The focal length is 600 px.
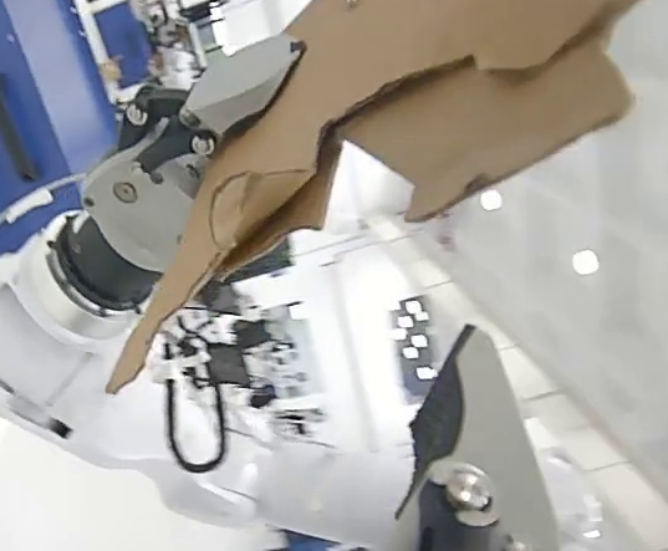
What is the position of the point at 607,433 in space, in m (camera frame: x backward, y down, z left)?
(-7.207, 1.677, -2.813)

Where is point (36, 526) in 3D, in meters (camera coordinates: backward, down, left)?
(-1.923, 0.919, 1.040)

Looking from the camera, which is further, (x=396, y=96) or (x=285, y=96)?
(x=285, y=96)

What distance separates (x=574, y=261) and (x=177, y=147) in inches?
288.20

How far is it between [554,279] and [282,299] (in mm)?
2941

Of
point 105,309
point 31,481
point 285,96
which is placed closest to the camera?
point 285,96

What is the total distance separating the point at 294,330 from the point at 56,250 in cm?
697.9

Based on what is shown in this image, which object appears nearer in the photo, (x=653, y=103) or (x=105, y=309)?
(x=105, y=309)

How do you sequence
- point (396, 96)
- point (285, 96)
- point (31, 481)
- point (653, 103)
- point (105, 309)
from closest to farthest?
point (396, 96), point (285, 96), point (105, 309), point (31, 481), point (653, 103)

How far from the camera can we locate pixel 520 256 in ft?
25.076

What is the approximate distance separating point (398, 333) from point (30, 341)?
738.3cm

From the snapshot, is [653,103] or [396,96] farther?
[653,103]

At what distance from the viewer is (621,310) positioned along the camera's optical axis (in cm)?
683.4

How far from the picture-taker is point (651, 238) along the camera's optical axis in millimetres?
6410

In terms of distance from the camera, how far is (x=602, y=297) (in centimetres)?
696.4

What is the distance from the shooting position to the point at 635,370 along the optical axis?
6828 mm

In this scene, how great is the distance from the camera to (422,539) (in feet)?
0.283

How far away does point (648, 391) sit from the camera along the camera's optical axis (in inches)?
266.11

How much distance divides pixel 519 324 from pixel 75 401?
7914mm

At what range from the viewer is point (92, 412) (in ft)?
1.070

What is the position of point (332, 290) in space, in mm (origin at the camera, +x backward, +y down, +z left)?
(-7368, 179, 21)

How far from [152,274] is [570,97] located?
19.6 centimetres

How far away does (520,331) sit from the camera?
311.92 inches
